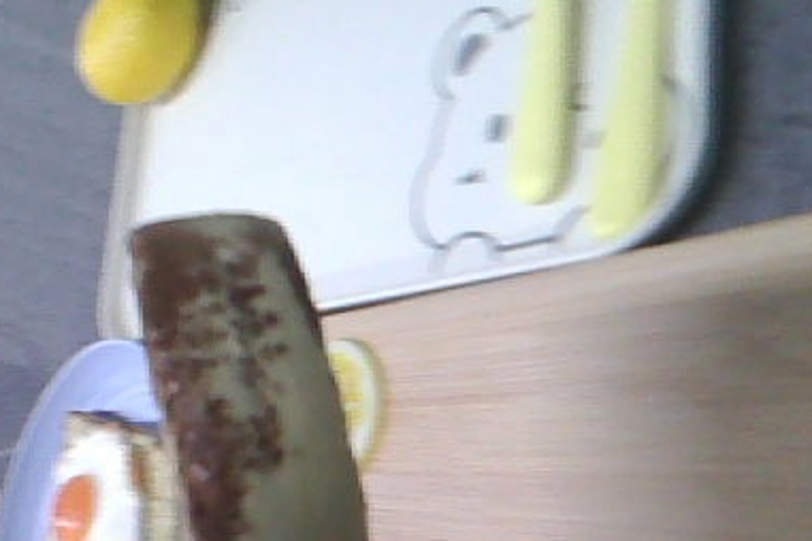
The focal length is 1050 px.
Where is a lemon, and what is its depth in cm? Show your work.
Location: (141, 26)
Edges: (79, 35), (201, 35)
Size in the image = 201 − 79 = 122 px
Physical size ≈ 6.8 cm
Depth = focal length × physical size ÷ size in the image = 1050 × 6.8 ÷ 122 = 58.5 cm
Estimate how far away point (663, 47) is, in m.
0.315
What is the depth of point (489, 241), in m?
0.364
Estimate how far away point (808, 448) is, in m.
0.244
